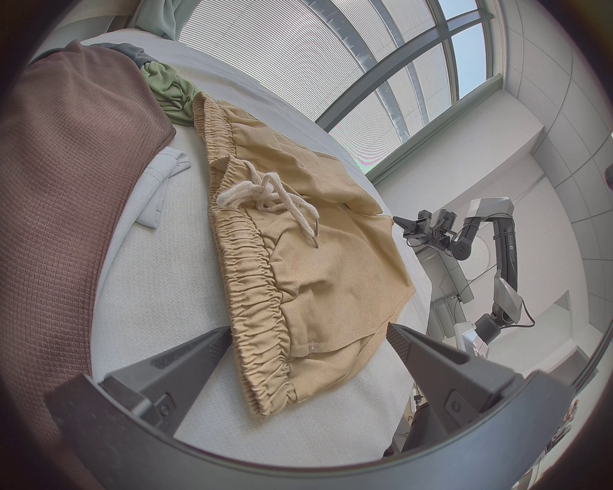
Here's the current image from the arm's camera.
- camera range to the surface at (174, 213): 4.0 in
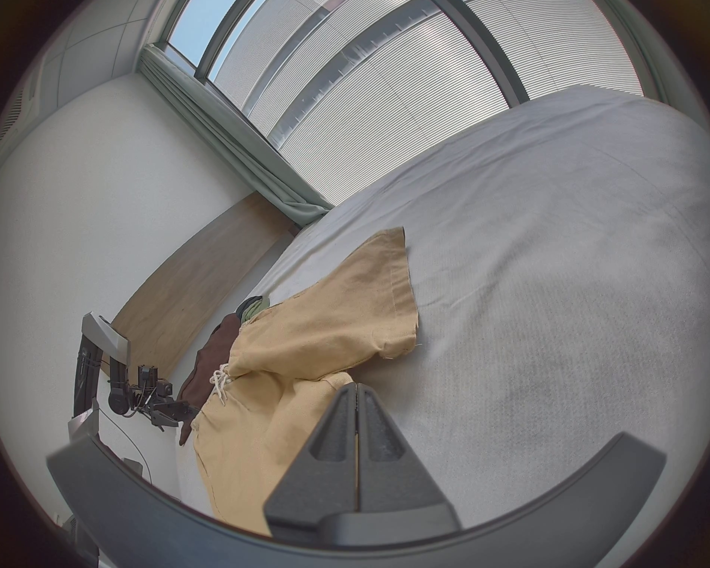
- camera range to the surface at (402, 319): 6.8 in
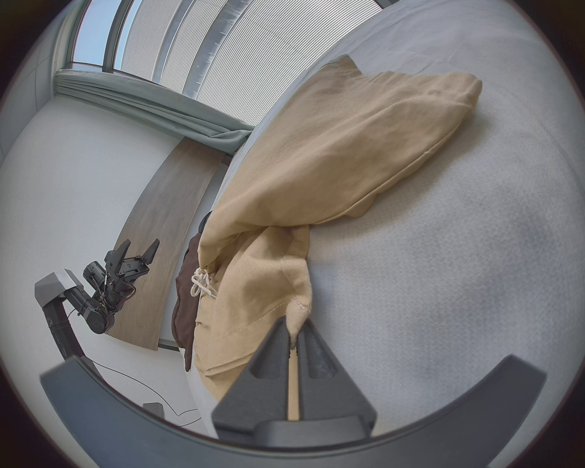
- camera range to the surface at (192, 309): 13.9 in
